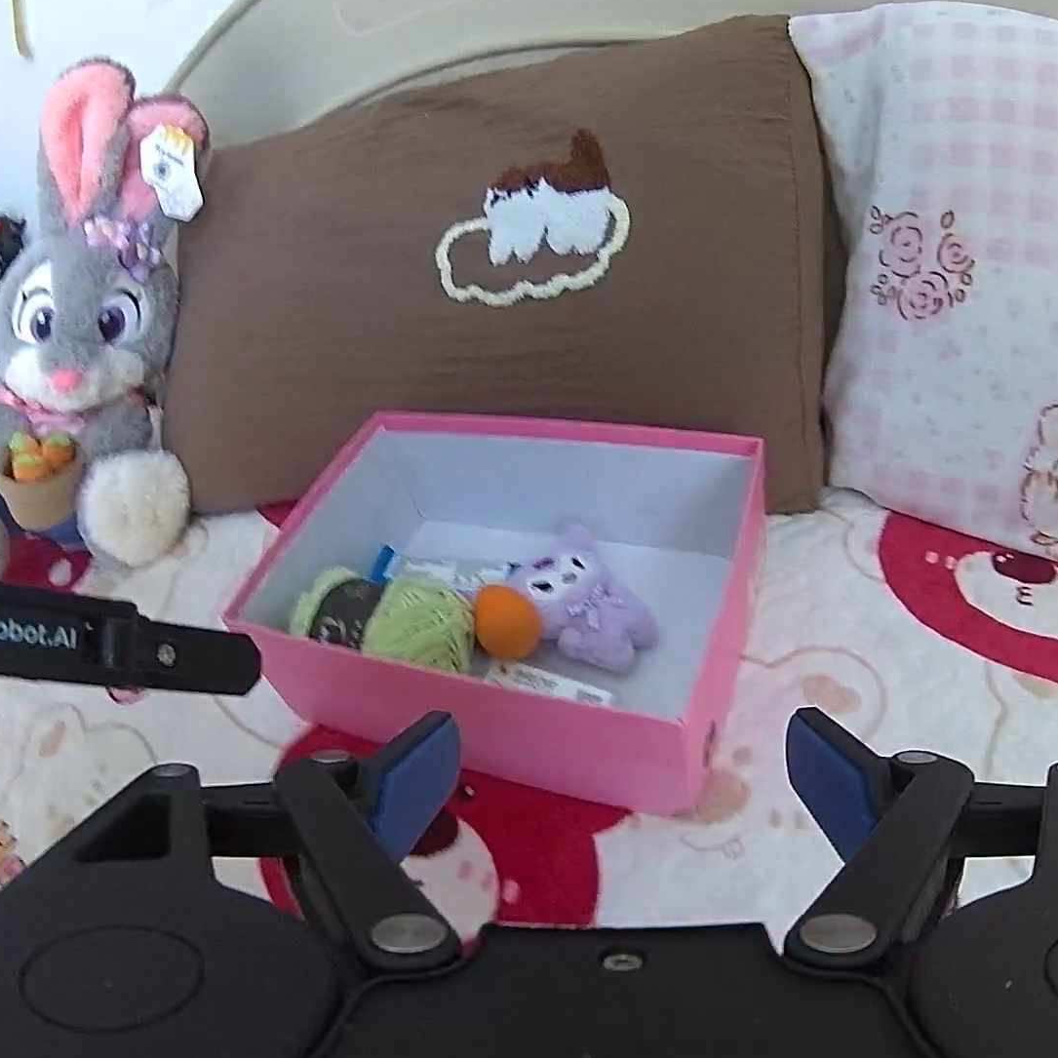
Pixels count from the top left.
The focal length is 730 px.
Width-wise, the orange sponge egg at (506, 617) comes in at 4 centimetres.
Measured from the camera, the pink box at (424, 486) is 56 centimetres away.
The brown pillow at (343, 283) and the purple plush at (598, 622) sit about 35 centimetres from each other.
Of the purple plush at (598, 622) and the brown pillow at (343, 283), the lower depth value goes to the purple plush.
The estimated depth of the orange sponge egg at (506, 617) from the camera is 43 centimetres.
